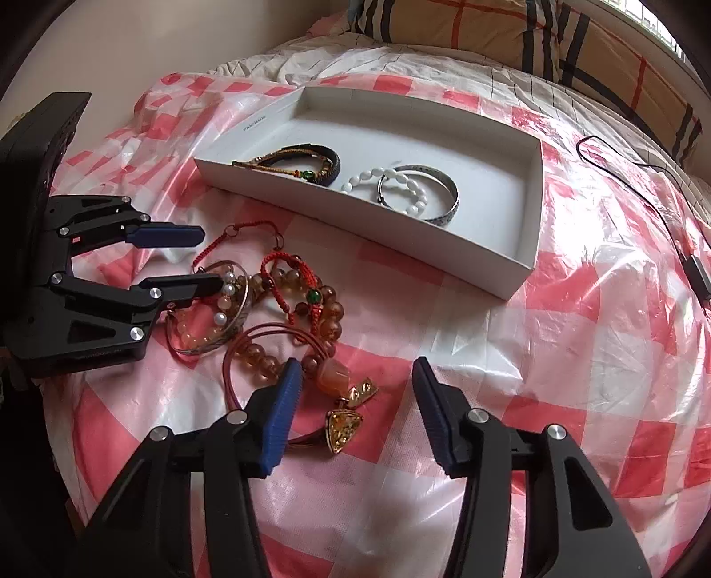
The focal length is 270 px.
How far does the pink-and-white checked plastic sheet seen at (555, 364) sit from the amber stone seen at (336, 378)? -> Around 122 mm.
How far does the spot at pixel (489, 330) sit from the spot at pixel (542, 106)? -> Around 540 mm.
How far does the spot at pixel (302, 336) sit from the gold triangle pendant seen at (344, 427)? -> Around 53 mm.
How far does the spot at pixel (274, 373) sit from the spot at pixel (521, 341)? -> Around 136 mm.
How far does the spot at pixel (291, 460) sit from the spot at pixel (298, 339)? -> Around 63 mm.
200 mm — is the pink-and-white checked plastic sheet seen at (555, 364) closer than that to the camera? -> Yes
